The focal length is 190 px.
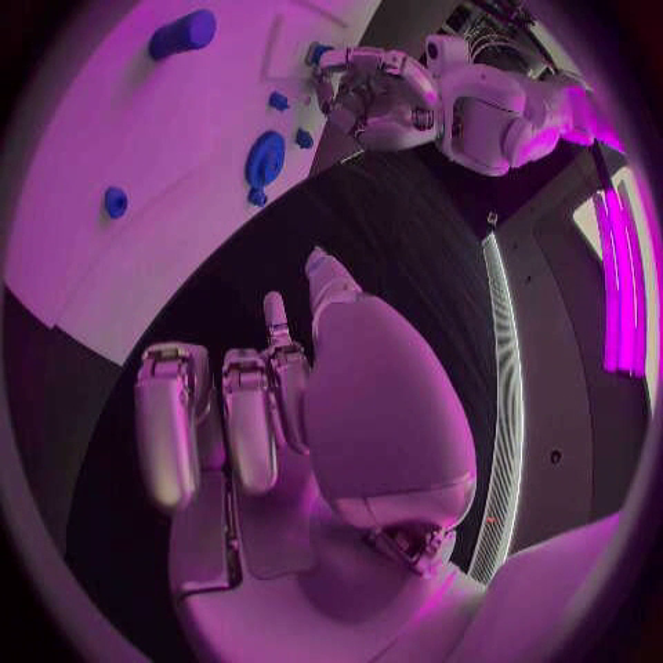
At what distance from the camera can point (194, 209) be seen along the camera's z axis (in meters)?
0.138

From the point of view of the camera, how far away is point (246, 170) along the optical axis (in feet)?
0.556

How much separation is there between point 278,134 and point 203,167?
0.093m

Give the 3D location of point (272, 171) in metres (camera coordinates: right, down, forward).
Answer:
(-0.065, -0.155, 0.189)

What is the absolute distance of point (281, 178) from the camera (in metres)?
0.248

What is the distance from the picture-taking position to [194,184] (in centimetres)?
12.0

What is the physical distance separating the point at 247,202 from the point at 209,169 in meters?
0.092

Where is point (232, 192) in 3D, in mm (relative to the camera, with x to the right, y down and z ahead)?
(-109, -128, 176)

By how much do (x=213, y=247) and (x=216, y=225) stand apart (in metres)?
0.029

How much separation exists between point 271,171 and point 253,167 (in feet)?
0.087

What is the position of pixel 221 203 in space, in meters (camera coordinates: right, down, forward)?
(-0.119, -0.115, 0.172)

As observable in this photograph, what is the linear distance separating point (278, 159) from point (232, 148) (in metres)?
0.064

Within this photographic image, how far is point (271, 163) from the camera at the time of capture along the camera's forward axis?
17.7 centimetres

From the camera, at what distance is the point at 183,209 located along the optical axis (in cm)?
12.5

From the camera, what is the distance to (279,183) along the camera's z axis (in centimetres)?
25.4

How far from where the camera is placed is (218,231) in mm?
197

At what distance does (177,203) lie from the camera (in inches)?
4.54
